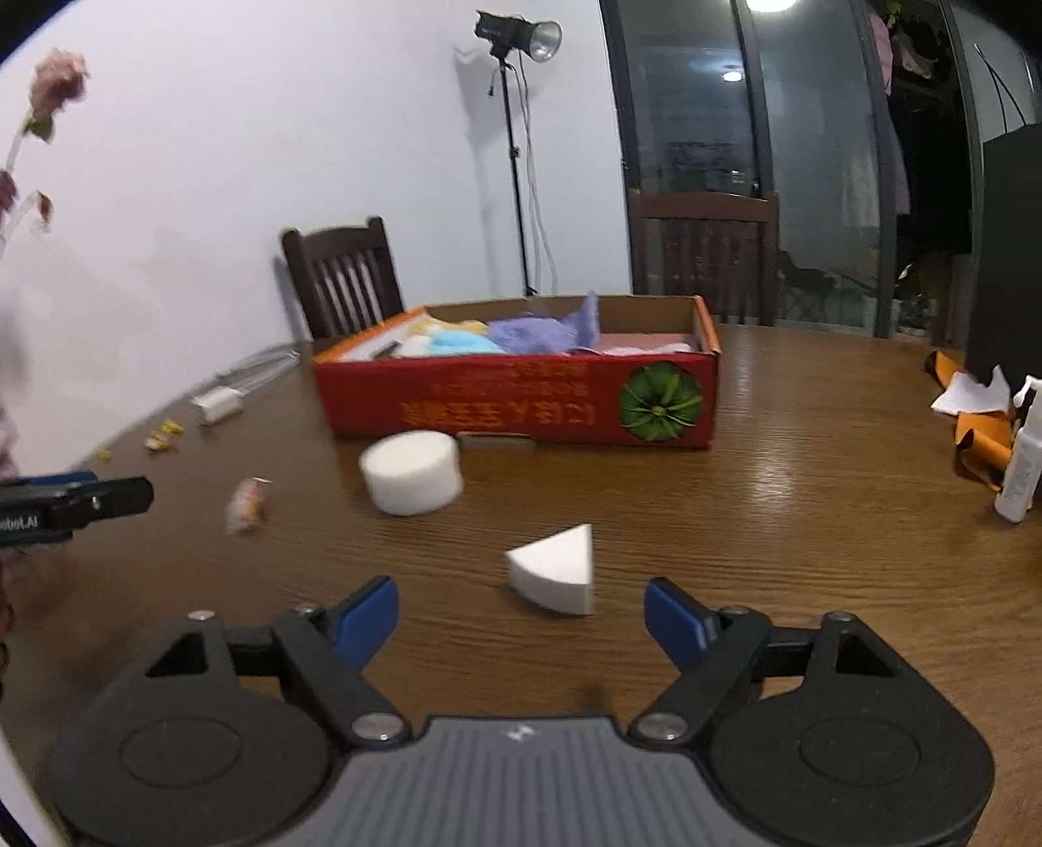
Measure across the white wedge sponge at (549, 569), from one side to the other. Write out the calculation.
True size ≈ 3.4 cm
Edges: (548, 537), (551, 610)
Size in pixels = sqrt((551 - 548)^2 + (610 - 537)^2) = 73 px
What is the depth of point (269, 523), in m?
0.302
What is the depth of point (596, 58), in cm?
139.2
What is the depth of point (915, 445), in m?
0.297
